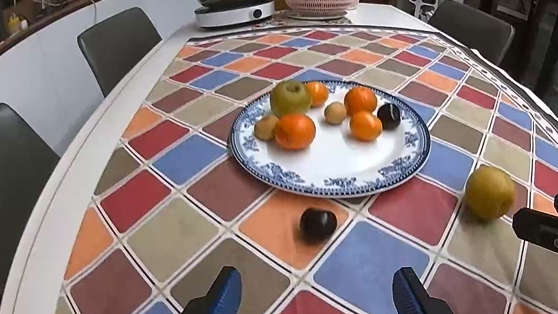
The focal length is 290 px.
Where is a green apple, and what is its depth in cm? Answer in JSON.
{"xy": [290, 96], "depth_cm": 29.1}
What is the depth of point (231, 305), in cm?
10.6
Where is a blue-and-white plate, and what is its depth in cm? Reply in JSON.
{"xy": [339, 165], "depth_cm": 26.9}
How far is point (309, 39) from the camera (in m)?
0.57
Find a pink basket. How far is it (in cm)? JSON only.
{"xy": [311, 2], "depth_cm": 64.5}
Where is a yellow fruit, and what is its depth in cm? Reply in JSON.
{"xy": [491, 190], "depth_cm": 20.4}
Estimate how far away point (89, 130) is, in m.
0.34
